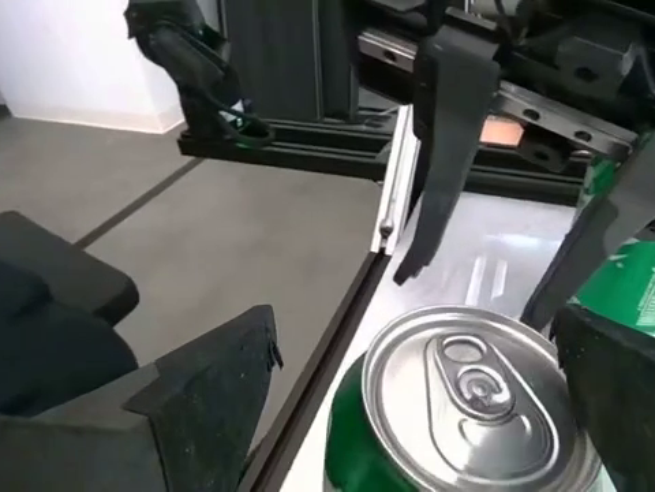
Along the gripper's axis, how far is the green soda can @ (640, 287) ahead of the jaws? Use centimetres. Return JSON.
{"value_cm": 9.8}
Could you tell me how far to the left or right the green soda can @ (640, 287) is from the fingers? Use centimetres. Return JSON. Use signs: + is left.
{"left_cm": -11.7}
